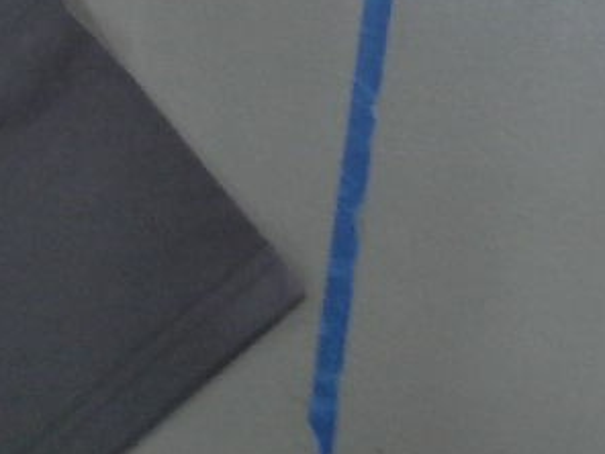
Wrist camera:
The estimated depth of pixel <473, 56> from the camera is 12.7 inches.
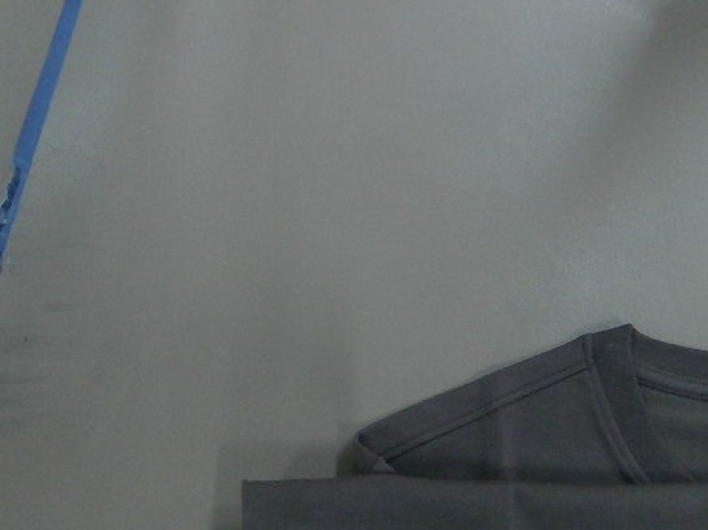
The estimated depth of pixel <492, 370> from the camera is 10.7 inches.
